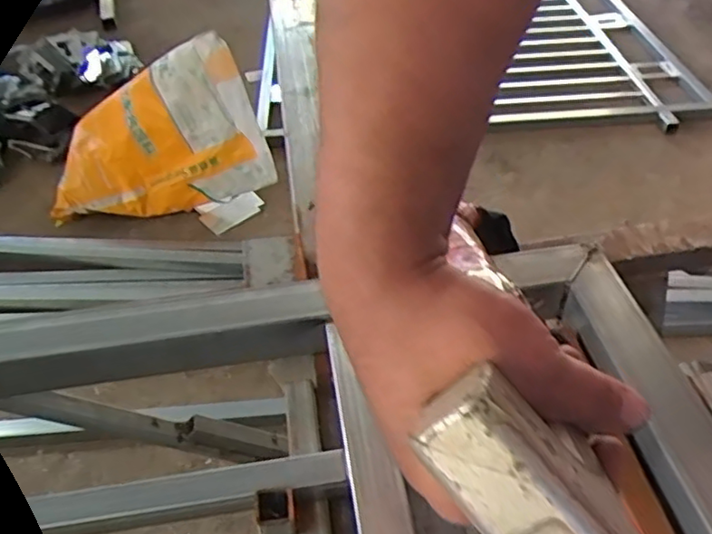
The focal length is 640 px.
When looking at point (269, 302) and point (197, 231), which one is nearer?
point (269, 302)

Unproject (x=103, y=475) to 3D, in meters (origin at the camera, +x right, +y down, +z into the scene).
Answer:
(-0.491, 0.406, 1.241)

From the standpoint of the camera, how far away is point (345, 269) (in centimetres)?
25.3

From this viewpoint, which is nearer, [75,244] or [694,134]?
[75,244]

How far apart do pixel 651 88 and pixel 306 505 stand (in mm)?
2139

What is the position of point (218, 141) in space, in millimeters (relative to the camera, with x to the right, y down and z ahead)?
(-343, -314, 1594)

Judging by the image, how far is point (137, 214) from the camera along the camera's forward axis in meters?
1.754

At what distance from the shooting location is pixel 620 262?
0.642 meters

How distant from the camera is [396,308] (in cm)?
24.3

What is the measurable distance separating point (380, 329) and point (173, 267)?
1404 mm

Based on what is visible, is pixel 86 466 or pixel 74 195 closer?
pixel 86 466

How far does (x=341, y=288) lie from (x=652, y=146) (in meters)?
1.865

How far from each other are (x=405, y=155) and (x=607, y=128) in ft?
5.914

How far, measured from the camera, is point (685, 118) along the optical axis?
1.996 metres

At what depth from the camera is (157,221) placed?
68.51 inches

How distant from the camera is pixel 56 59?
215.6 centimetres

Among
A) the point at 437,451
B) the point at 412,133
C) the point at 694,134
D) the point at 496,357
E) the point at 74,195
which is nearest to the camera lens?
the point at 437,451

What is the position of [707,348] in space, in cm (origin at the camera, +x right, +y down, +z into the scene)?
(73.8, 17.2, 134.2)

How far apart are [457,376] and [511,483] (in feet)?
0.155

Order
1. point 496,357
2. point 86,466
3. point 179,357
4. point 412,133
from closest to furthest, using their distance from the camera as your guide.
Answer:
point 496,357 < point 412,133 < point 179,357 < point 86,466

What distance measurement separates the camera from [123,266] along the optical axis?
157.2 centimetres

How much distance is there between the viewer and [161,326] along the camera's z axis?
1.463 ft

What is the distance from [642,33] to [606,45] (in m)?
0.285
